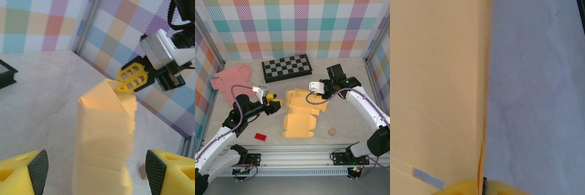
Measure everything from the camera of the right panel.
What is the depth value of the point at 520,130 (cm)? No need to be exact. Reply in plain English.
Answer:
The z-distance from the camera to the point at 520,130 is 34 centimeters.
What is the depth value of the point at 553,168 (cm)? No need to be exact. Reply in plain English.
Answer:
The z-distance from the camera to the point at 553,168 is 36 centimeters.
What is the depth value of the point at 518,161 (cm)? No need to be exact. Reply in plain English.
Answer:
The z-distance from the camera to the point at 518,161 is 34 centimeters.
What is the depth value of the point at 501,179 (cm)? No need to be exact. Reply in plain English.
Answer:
The z-distance from the camera to the point at 501,179 is 33 centimeters.
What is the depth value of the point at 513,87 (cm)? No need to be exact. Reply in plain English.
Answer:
The z-distance from the camera to the point at 513,87 is 34 centimeters.
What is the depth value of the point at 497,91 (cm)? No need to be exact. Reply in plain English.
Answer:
The z-distance from the camera to the point at 497,91 is 33 centimeters.
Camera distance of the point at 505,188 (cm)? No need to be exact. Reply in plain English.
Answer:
The depth of the point at 505,188 is 8 centimeters.
